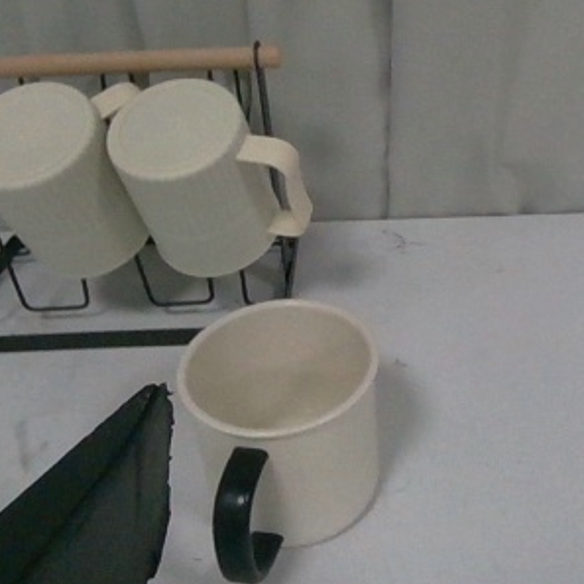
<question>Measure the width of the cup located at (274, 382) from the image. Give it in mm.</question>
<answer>76</answer>
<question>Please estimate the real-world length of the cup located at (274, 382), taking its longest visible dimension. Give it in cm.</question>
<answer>11.8</answer>
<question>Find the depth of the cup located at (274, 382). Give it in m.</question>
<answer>0.428</answer>
